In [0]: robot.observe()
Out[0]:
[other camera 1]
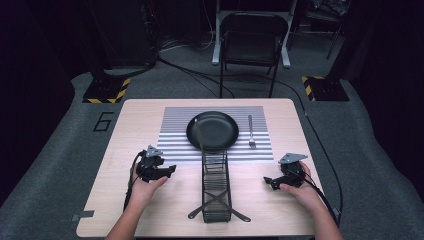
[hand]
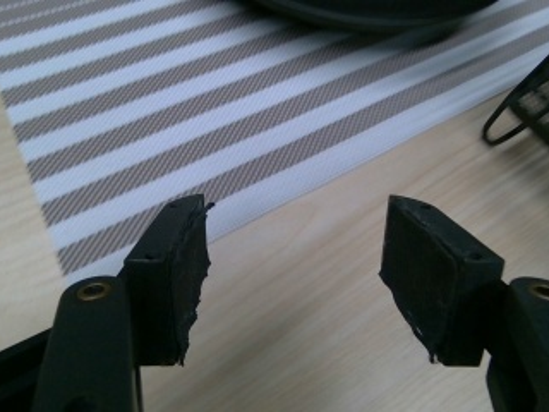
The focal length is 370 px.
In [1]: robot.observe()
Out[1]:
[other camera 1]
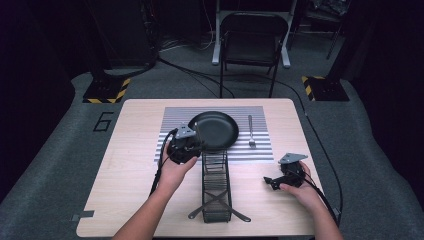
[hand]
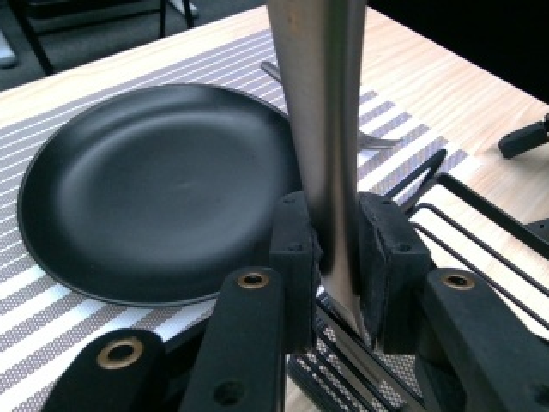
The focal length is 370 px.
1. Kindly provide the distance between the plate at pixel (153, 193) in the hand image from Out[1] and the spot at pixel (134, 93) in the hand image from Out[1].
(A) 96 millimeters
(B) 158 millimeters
(A)
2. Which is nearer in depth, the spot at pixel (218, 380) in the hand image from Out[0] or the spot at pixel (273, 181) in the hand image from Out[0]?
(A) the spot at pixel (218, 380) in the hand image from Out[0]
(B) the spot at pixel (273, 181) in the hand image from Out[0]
(A)
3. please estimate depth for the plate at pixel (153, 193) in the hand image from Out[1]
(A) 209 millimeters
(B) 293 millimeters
(B)
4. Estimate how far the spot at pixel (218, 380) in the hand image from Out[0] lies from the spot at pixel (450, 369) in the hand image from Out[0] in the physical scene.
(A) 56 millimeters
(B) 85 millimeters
(B)
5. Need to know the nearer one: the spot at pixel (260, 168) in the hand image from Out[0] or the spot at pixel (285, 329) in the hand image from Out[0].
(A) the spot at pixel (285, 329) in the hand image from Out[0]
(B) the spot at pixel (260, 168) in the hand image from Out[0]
(A)
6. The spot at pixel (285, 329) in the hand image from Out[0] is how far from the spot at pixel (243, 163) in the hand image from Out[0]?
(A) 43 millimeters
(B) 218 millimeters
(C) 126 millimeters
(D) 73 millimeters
(D)
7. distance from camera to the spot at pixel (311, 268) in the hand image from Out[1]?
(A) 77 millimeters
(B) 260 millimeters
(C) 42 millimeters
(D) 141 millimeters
(A)
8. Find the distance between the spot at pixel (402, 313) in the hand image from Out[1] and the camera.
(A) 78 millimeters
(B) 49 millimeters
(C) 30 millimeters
(A)
